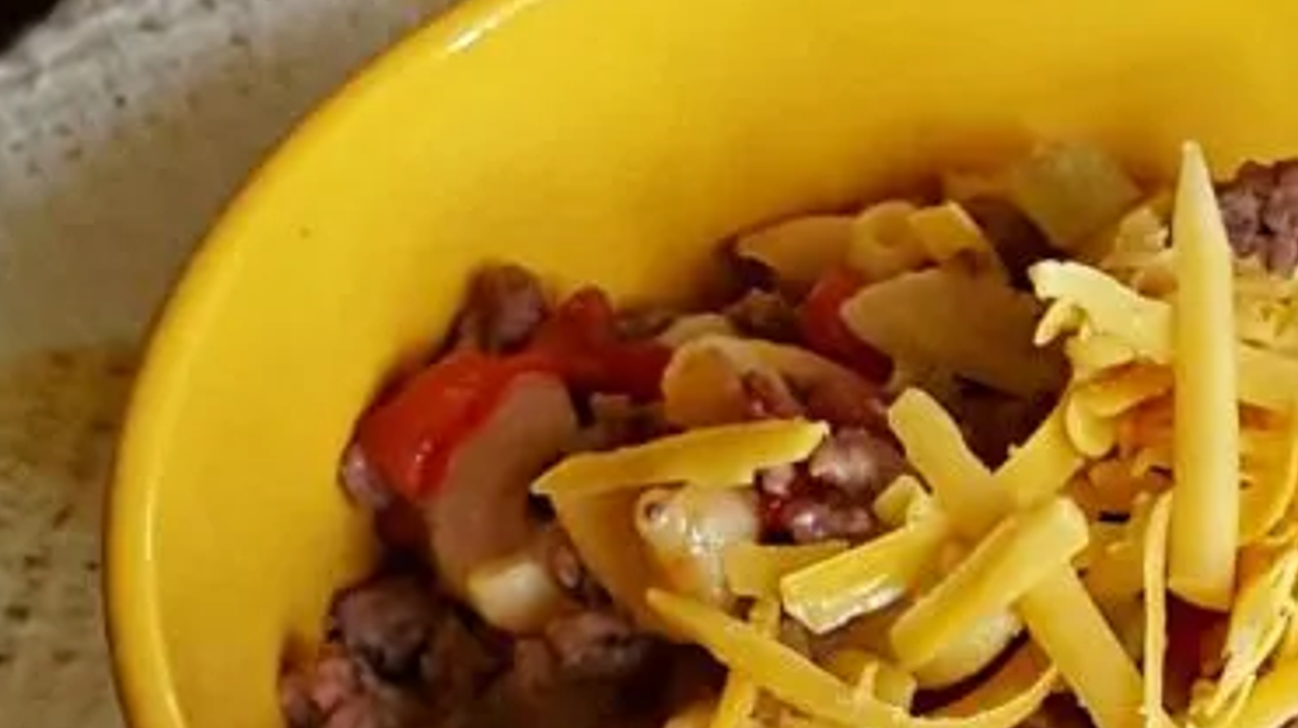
<question>what depth is the diced tomato piece located at (435, 418) at
A) 463mm B) 946mm C) 1931mm</question>
<answer>A)</answer>
